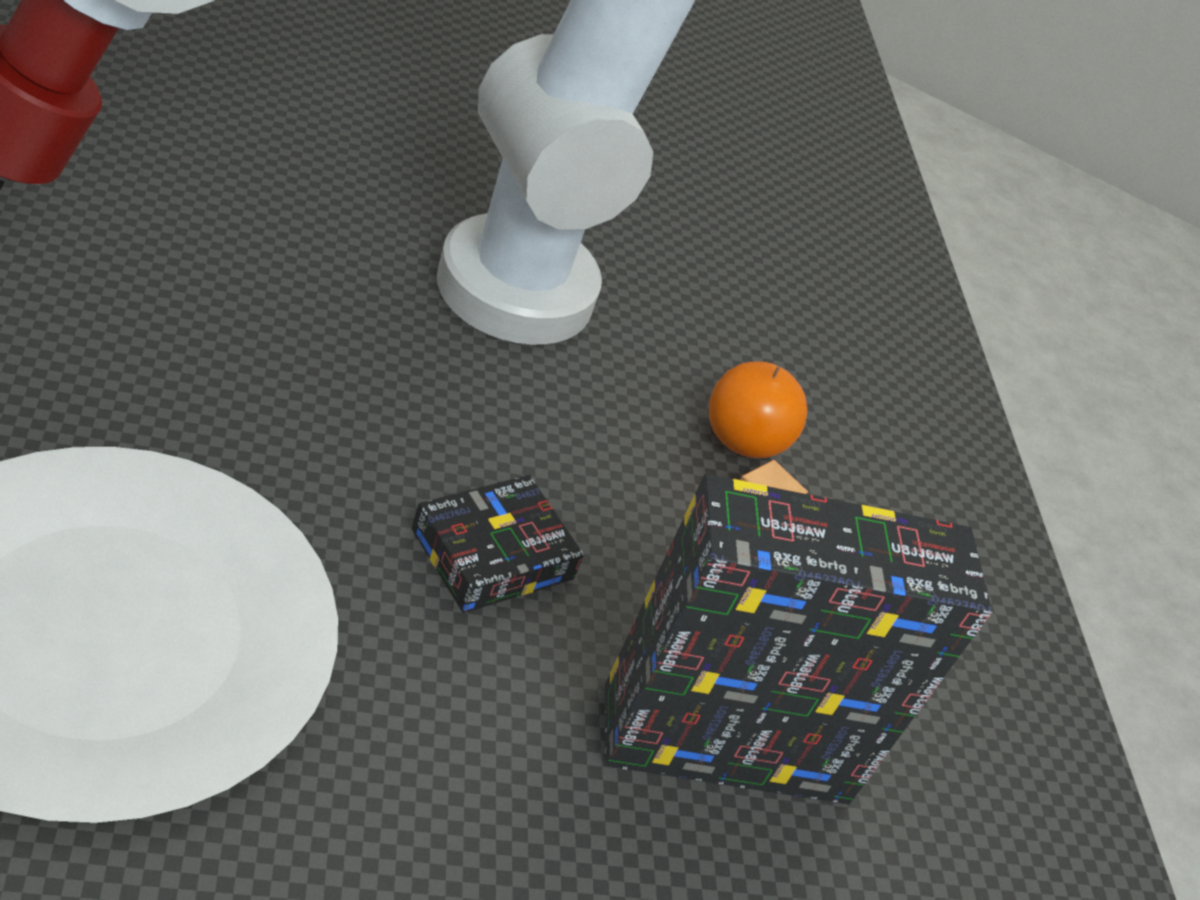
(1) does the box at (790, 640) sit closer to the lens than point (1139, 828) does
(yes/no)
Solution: yes
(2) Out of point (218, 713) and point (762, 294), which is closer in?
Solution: That's point (218, 713).
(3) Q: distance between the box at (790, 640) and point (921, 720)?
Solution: roughly 22.5 centimeters
